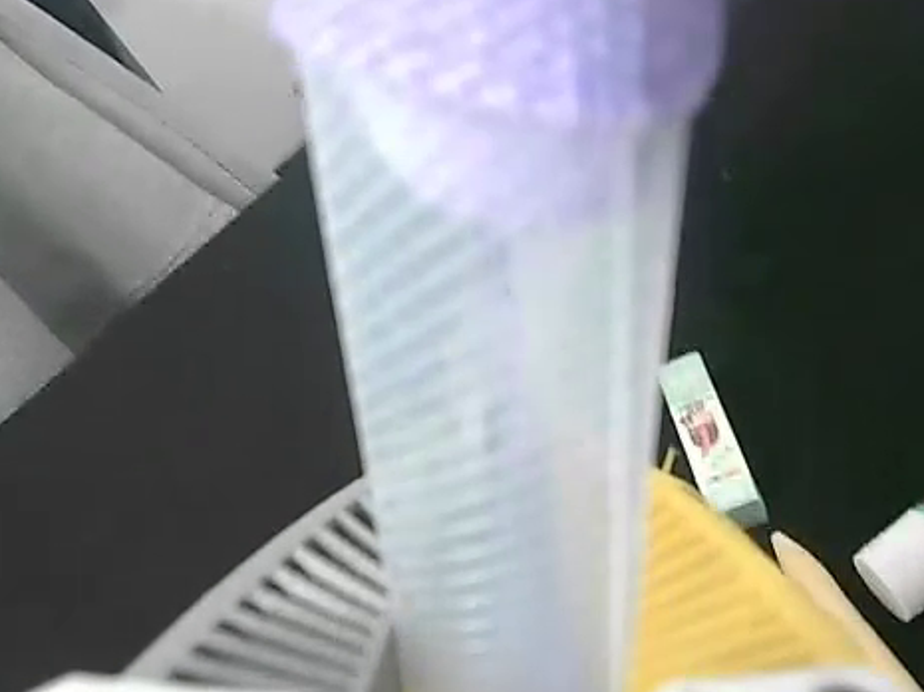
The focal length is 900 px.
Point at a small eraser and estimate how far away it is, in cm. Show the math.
Position in the image: (710, 440)
Endpoints: (685, 454), (733, 434)
Span in the image = √((733 - 685)² + (454 - 434)²) = 52 px
Real span ≈ 1.7 cm
Depth = focal length × real span / span in the image = 900 × 1.7 / 52 = 29.4 cm
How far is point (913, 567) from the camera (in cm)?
23.4
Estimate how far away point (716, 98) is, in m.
0.420
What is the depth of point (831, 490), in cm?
27.7
